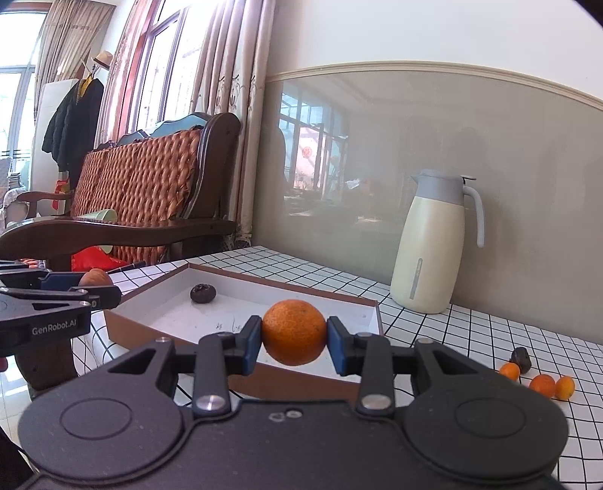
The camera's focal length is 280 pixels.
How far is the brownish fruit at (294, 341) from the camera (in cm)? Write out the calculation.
Actual size ≈ 3.3 cm
Opposite edges: (294, 299), (294, 365)
Apparent size = 365 − 299 = 66 px
Depth = focal length × actual size ÷ apparent size = 280 × 3.3 ÷ 66 = 14.0 cm
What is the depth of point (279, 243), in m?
0.856
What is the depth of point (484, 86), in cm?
45.2
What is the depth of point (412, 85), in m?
0.557
